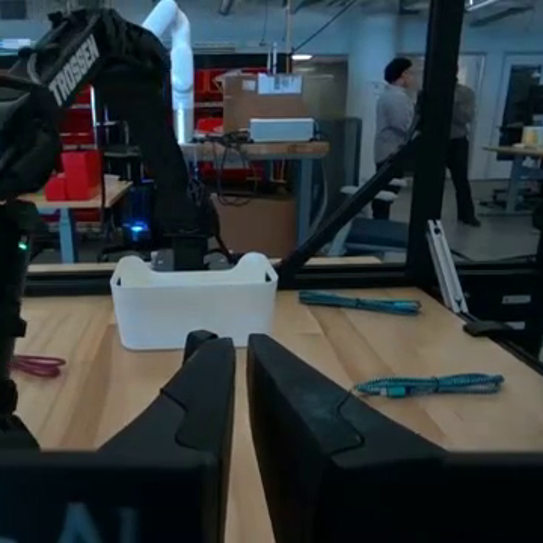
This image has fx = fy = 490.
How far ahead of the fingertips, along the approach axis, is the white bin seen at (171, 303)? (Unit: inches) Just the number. 16.1
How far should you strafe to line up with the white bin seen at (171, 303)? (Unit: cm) left by 4.7
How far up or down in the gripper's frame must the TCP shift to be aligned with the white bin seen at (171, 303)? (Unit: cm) down by 16.0
